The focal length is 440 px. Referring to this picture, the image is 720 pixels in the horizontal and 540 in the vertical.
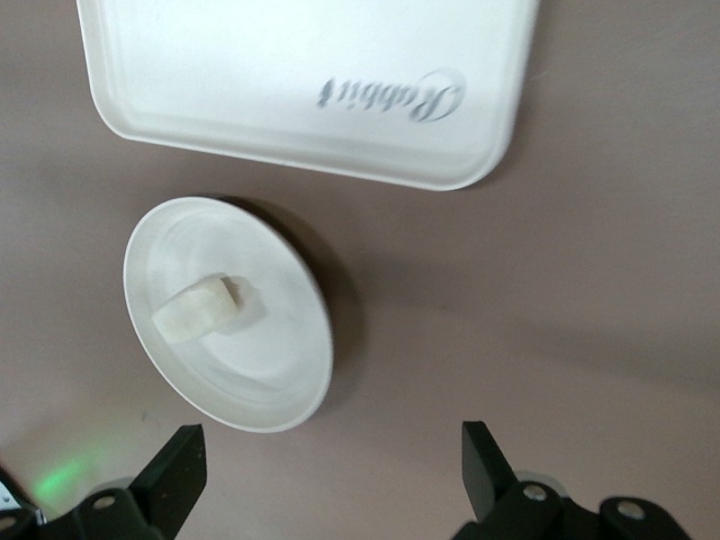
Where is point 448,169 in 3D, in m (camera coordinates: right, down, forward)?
(0.049, -0.059, 0.250)

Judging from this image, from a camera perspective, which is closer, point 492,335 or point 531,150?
point 531,150

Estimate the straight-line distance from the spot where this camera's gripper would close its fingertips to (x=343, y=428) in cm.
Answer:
20.8

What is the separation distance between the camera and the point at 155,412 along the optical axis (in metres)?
0.466

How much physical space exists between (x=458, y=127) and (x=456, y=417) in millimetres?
198

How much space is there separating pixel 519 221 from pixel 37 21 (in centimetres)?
39.7

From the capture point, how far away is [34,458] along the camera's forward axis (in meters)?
0.640

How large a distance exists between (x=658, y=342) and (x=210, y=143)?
0.311m

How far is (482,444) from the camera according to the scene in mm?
128

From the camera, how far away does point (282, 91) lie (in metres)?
0.276

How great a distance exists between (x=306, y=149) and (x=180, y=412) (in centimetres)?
31.7

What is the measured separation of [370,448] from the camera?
1.166ft

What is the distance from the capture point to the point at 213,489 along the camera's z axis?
47.3cm

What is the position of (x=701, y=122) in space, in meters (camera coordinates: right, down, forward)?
(0.158, -0.070, 0.201)

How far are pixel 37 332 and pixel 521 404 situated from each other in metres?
0.537

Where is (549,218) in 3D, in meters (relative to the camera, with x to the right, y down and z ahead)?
(0.104, -0.029, 0.241)

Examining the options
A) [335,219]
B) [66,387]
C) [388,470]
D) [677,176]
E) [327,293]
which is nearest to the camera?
[677,176]

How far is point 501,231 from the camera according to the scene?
254 mm

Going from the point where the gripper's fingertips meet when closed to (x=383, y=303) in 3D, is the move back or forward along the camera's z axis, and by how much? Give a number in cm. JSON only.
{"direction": "forward", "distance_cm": 13.9}

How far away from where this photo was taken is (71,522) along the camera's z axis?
0.098 meters

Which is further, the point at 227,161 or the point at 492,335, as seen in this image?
the point at 227,161

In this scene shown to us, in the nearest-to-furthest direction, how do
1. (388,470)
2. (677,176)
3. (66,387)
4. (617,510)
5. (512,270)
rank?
(617,510), (677,176), (512,270), (388,470), (66,387)

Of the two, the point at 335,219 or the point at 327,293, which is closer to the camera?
the point at 335,219

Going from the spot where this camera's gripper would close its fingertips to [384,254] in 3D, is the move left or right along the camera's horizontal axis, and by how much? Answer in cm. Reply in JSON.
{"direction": "right", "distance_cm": 2.5}

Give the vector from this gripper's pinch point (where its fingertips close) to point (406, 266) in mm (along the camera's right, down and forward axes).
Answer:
(40, -63, 122)

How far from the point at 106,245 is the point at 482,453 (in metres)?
0.397

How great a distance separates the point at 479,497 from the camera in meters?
0.125
